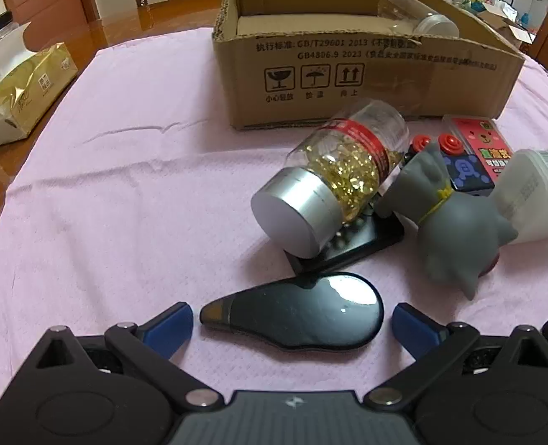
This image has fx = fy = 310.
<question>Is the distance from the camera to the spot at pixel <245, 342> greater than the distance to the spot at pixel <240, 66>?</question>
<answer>No</answer>
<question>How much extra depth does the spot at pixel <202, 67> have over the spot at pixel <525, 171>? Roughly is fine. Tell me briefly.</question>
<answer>158 mm more distance.</answer>
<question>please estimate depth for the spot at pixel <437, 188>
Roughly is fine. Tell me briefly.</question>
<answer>That's 135 mm.</answer>
